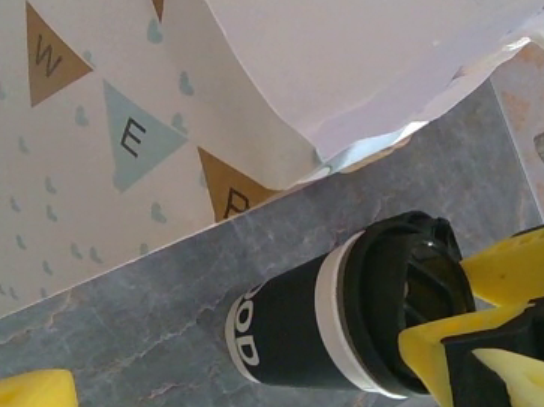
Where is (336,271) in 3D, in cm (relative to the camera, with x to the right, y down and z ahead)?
(3.3, 3.4, 30.3)

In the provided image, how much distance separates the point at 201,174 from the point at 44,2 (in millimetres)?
40

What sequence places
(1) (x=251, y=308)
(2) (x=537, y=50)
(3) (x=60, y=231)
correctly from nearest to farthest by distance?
(3) (x=60, y=231) < (1) (x=251, y=308) < (2) (x=537, y=50)

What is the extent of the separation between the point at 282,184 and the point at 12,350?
0.267m

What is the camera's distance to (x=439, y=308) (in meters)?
0.306

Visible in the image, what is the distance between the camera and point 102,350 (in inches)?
12.75

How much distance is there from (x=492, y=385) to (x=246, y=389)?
1.028 feet

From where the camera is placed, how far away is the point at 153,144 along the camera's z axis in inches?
3.42

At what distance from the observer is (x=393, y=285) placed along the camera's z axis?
28.4 cm

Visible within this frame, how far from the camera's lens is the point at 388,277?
287 mm

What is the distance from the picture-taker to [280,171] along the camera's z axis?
7.2 cm

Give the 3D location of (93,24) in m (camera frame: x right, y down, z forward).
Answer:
(-0.027, -0.027, 0.087)

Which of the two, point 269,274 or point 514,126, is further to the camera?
point 514,126

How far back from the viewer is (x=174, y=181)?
0.087m

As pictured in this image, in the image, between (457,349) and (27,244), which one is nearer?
(27,244)

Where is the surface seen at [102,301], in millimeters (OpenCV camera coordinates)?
(-95, 55, 332)

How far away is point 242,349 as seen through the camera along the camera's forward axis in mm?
365

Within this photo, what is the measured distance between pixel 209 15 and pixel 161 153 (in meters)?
0.026

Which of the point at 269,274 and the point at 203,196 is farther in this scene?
the point at 269,274

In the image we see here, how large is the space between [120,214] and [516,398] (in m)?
0.064

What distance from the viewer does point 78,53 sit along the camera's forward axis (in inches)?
3.58

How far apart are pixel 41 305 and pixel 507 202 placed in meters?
0.555

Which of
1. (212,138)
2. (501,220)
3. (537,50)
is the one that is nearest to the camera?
(212,138)
